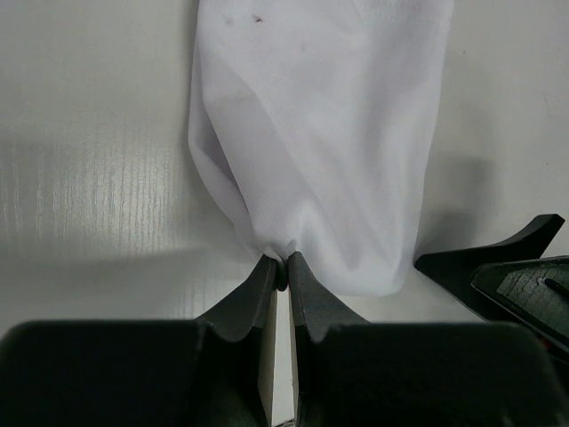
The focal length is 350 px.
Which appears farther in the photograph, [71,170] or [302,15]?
[302,15]

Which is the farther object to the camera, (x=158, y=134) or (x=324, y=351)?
(x=158, y=134)

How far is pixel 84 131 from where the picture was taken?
13.8 centimetres

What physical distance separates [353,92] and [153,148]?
0.397 feet

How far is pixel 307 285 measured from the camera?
0.101m

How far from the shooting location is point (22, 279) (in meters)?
0.128

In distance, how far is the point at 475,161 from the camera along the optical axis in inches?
11.96

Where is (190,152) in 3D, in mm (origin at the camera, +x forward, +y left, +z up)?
(161, 40, 30)

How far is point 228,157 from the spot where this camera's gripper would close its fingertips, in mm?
48

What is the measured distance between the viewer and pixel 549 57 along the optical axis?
1.309ft

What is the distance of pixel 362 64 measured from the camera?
0.680ft

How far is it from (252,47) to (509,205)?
320 mm

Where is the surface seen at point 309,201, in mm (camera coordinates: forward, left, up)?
(154, -14, 7)

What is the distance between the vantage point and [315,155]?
18.8 centimetres

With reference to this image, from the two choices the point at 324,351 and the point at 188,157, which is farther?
the point at 188,157

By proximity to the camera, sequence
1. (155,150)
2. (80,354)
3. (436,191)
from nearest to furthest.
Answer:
(80,354) → (155,150) → (436,191)

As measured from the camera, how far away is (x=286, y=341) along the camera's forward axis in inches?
7.81

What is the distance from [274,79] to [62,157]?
0.335 ft

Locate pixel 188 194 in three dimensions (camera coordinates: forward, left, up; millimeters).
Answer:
(162, 41, 10)

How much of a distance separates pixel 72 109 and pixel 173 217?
0.191 ft

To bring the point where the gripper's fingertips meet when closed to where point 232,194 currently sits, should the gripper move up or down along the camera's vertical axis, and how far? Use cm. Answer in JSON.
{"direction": "up", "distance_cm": 2.7}

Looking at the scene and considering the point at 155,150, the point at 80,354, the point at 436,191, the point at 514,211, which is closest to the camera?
the point at 80,354

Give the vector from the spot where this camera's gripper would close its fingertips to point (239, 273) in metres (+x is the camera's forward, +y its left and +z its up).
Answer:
(0.028, 0.018, -0.012)

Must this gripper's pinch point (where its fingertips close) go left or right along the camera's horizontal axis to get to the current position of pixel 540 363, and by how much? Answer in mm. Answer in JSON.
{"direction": "right", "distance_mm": 25}

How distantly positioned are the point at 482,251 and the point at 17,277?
28.0cm

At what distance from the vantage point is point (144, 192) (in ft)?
0.495
